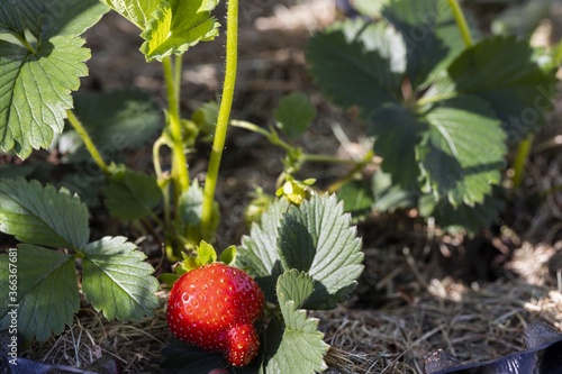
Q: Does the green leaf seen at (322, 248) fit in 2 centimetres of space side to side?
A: No
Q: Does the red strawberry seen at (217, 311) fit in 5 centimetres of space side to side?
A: Yes
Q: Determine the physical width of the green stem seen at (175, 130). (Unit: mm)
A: 4 millimetres
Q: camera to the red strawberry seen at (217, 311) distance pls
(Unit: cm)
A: 38.6 centimetres
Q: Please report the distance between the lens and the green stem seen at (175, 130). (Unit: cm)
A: 43.6 centimetres
